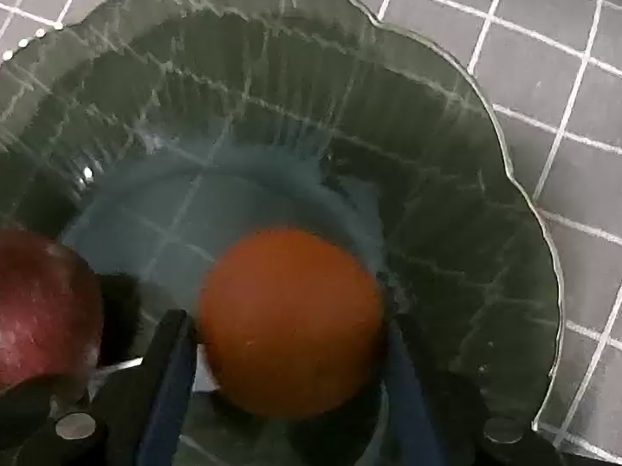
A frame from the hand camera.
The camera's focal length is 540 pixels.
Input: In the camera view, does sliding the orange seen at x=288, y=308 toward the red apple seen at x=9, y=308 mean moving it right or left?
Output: left
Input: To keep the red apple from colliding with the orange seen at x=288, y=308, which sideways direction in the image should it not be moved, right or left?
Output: right
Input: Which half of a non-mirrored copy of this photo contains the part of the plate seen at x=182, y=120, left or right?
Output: left
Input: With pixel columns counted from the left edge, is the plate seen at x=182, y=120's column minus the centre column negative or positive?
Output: negative
